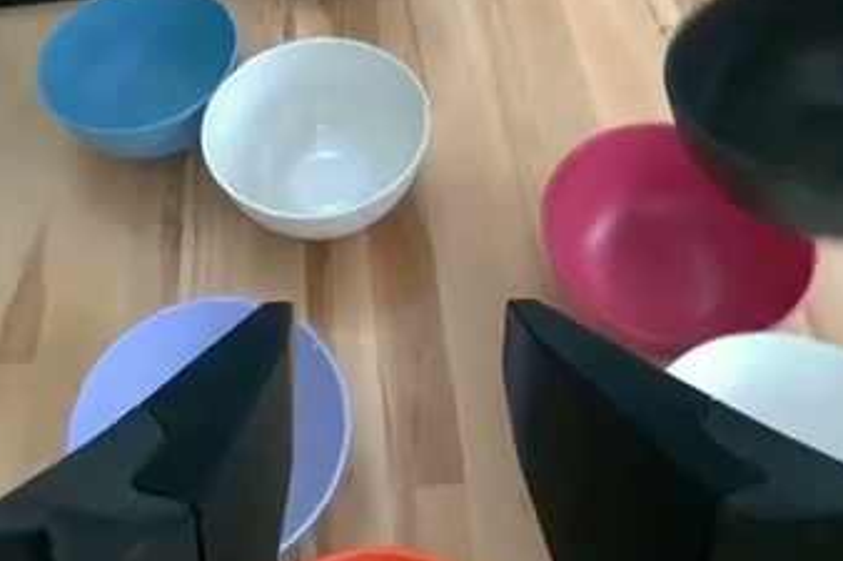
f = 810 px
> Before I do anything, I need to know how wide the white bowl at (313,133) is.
Approximately 0.145 meters.
